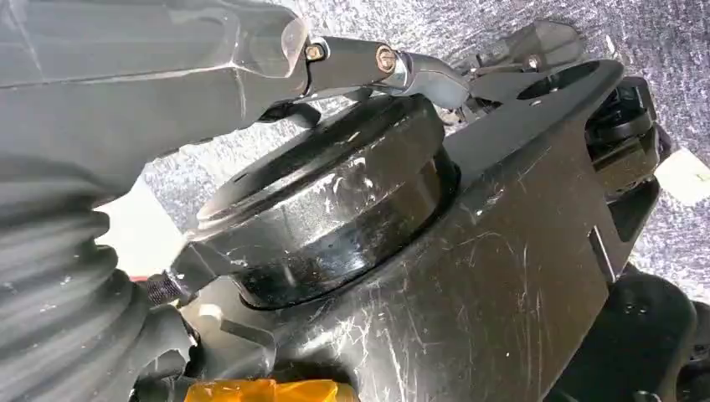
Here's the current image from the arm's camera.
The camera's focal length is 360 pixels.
Check if point (530, 251) is closer to camera than point (689, 256).
Answer: Yep
Estimate the camera's range to point (434, 256). Use metres. Round it. Number only.
Answer: 0.16
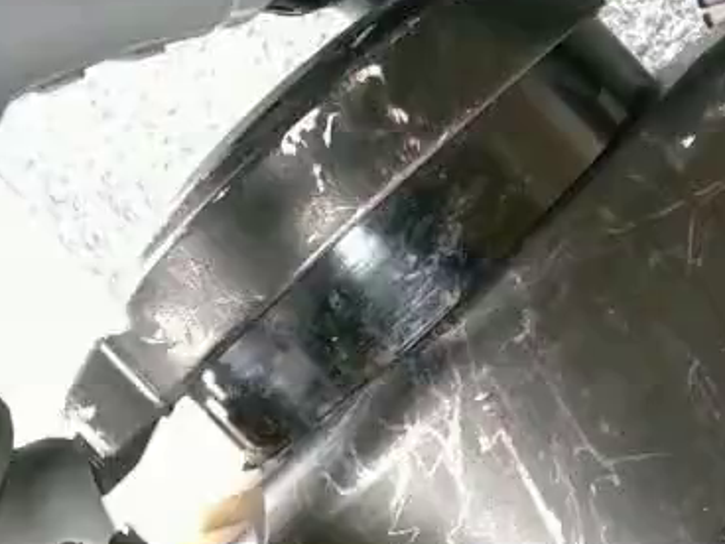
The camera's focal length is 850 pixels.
Estimate the camera's range to point (345, 470). Use metres. Round it. Number only.
Answer: 0.16
